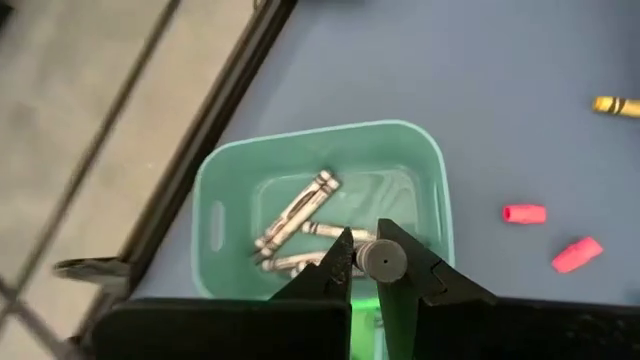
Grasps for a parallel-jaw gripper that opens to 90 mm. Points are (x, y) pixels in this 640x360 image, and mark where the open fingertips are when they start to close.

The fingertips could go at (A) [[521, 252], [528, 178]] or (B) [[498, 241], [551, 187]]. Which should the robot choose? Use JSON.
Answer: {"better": "A", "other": "slips"}

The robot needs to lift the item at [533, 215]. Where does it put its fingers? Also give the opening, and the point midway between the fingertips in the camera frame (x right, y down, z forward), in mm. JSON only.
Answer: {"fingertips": [[524, 175], [524, 254]], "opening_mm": 51, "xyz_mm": [130, 20, 207]}

